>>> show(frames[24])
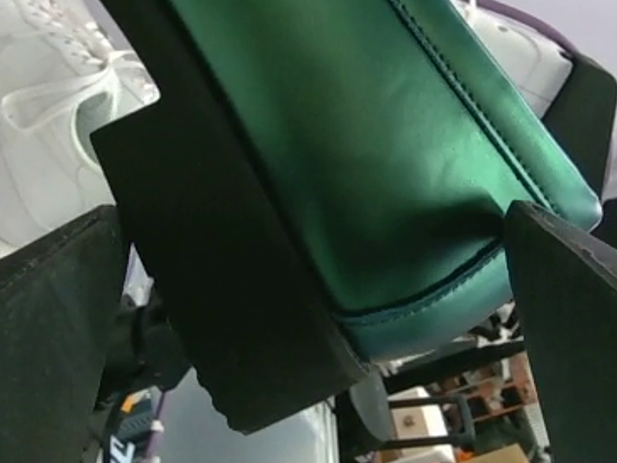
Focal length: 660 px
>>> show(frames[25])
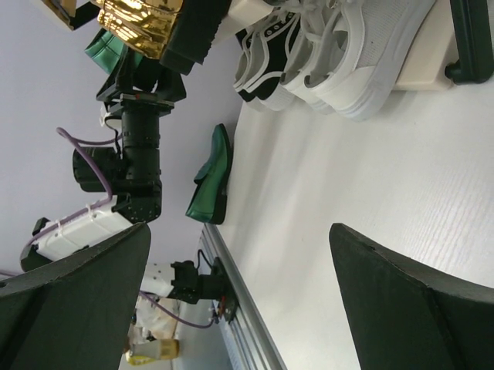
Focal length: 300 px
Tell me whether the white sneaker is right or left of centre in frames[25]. Right.
